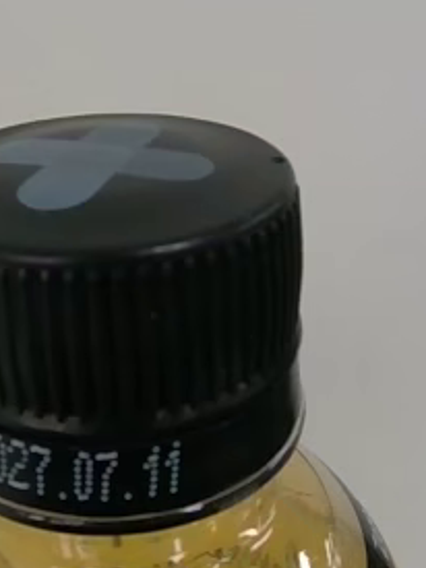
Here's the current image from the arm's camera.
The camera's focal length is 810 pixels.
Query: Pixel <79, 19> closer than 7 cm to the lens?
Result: no
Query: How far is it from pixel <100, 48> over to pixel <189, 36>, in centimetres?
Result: 2.3 cm
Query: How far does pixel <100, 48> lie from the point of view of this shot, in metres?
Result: 0.162 m
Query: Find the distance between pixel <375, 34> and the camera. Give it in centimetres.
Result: 21.4 cm
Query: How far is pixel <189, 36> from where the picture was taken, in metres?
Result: 0.175 m
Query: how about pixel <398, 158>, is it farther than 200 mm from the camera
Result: yes
